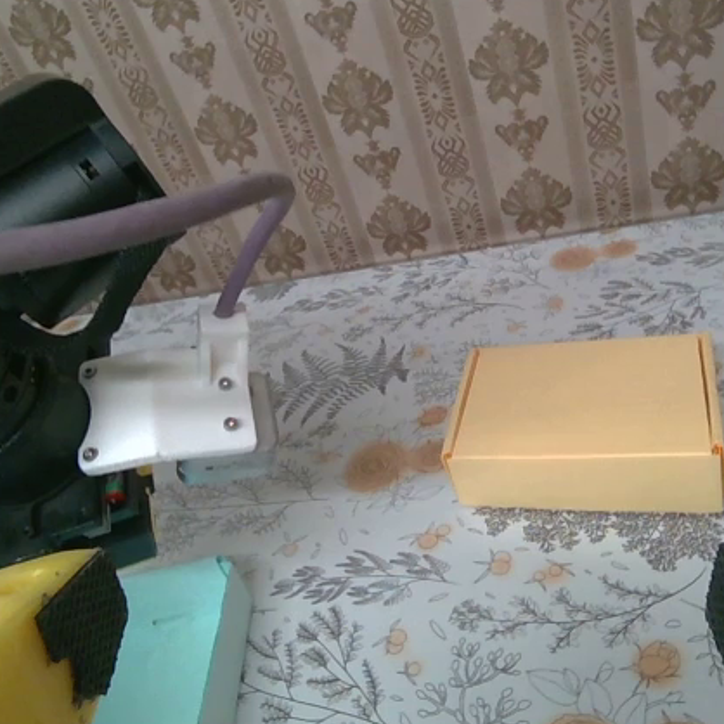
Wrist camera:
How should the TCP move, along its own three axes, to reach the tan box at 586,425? 101 mm to the right; 143 mm down; 250 mm forward.
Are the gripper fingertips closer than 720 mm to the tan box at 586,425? Yes.
